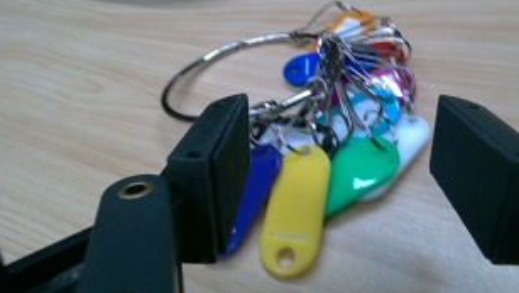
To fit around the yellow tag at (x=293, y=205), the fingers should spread 20 mm.
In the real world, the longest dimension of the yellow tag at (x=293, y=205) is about 47 mm.
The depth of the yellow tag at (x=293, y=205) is 127 mm.
